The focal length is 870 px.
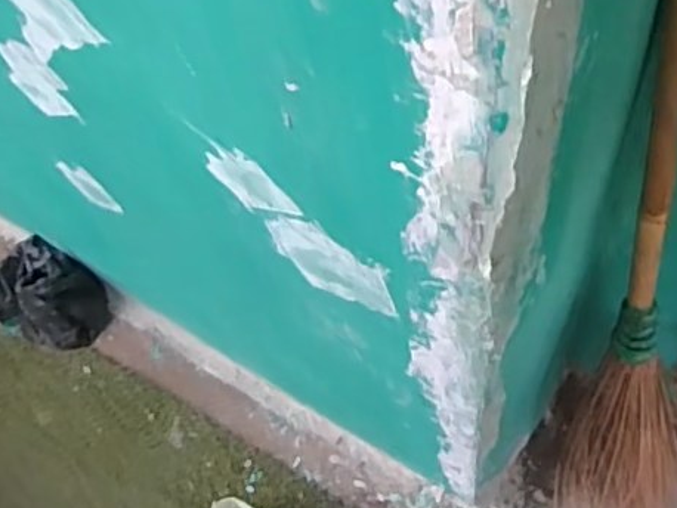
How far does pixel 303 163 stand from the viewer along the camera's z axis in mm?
627

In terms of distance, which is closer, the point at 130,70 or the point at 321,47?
the point at 321,47

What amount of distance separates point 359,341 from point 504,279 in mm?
368

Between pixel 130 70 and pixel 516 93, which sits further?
pixel 130 70

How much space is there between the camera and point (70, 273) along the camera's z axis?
1.561 meters

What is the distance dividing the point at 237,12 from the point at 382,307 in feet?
1.180

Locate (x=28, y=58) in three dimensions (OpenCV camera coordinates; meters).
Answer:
(-0.280, -0.178, 0.814)

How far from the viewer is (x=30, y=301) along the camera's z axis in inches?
59.68

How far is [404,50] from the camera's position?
42.6 cm

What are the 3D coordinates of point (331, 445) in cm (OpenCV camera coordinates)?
(-1.0, 31.9, 144.8)

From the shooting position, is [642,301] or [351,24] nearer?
[351,24]

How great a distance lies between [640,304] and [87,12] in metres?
0.622

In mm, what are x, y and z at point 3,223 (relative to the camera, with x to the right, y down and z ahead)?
(-641, -58, 1722)

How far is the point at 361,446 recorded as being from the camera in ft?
4.706

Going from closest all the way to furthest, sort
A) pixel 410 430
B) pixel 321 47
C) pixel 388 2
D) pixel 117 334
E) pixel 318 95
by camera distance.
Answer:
pixel 388 2
pixel 321 47
pixel 318 95
pixel 410 430
pixel 117 334

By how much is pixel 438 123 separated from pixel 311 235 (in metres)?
0.297

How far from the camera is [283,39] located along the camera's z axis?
1.634ft

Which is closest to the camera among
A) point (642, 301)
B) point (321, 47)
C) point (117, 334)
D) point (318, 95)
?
point (321, 47)

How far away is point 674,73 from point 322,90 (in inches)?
12.31

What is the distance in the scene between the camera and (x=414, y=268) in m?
0.666

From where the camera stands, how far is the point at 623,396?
1.044 m

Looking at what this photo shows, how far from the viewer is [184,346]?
1562 millimetres

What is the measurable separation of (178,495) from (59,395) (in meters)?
0.288
